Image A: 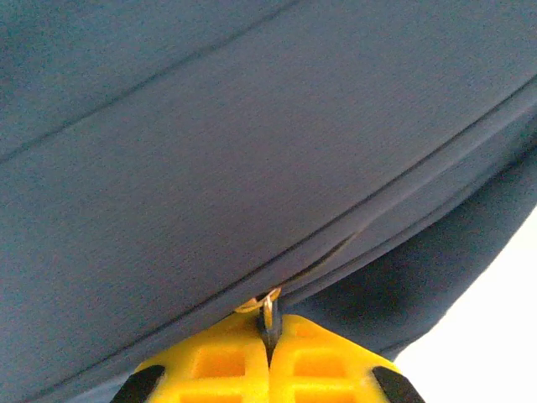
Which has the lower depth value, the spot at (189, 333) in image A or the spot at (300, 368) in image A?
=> the spot at (300, 368) in image A
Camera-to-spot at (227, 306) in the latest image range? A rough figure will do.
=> approximately 4 in
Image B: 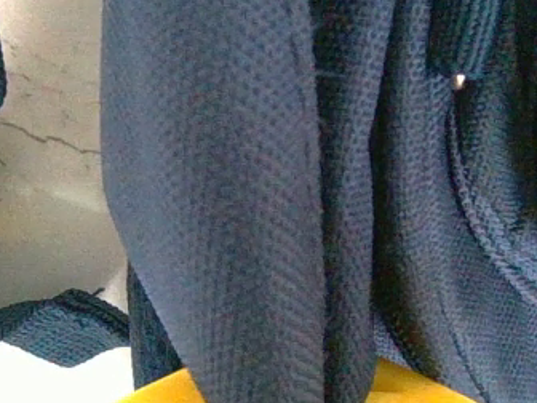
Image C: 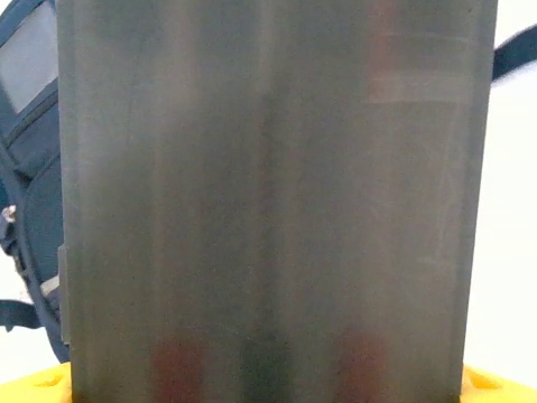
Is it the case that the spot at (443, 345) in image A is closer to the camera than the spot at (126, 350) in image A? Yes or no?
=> no
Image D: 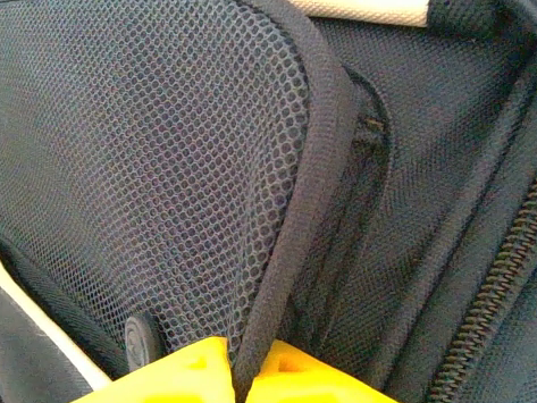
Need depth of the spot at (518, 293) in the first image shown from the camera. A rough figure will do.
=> approximately 8 in
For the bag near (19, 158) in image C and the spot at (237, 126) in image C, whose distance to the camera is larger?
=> the bag near (19, 158) in image C
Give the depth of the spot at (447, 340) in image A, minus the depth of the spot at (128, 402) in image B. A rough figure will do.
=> 5 in
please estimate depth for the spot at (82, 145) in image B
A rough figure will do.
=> approximately 5 in
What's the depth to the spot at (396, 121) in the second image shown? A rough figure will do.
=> approximately 3 in
